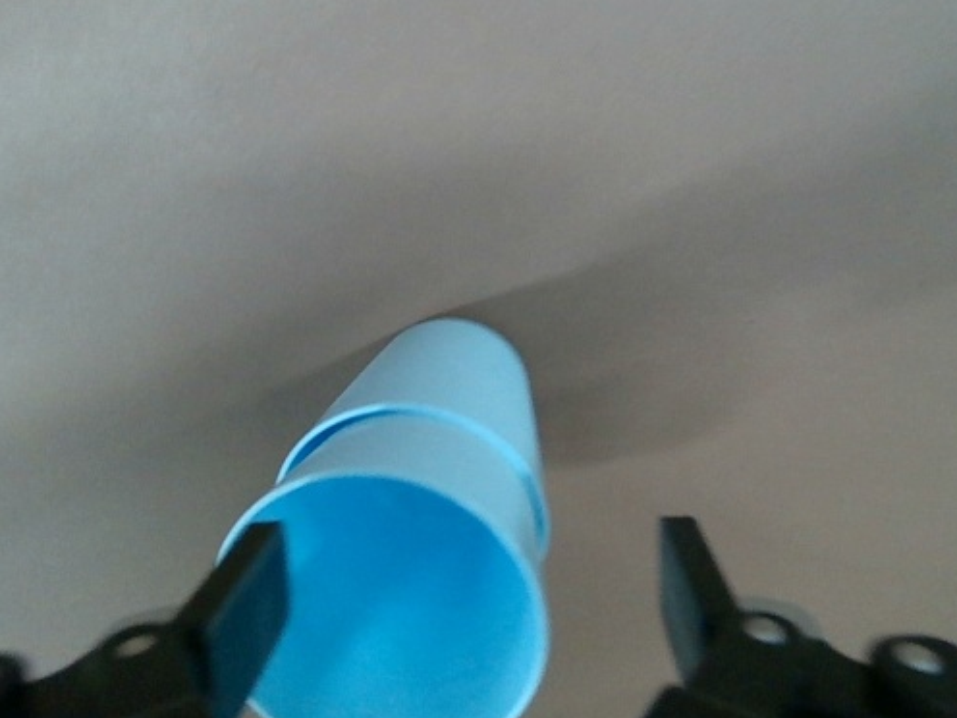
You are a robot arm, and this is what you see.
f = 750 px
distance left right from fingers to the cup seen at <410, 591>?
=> Best guess: 0.7in to the left.
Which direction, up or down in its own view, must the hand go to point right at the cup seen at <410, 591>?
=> Down, as the camera sees it.
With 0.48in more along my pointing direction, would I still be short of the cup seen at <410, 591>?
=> Yes
